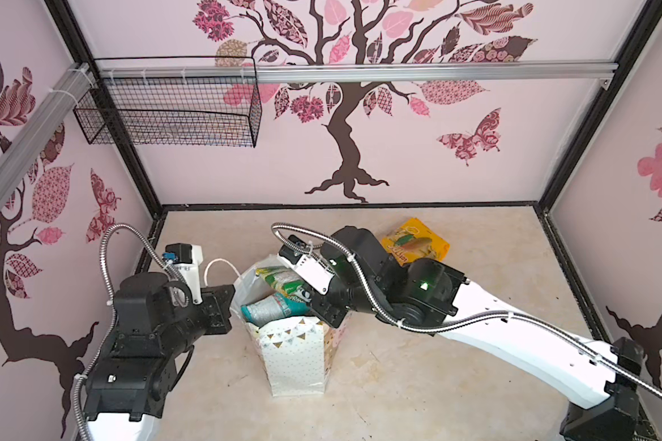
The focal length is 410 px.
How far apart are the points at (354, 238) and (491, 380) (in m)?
0.597
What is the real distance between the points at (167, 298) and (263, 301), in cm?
29.4
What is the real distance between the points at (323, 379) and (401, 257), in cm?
36.5
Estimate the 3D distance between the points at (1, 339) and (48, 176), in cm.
31.7
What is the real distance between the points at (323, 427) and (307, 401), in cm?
6.4
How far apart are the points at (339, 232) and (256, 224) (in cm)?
70.1
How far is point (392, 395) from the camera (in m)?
0.882
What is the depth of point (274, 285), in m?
0.709
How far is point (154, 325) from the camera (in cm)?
50.7
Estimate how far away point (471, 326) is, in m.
0.455
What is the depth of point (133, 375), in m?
0.463
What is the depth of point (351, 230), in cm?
52.0
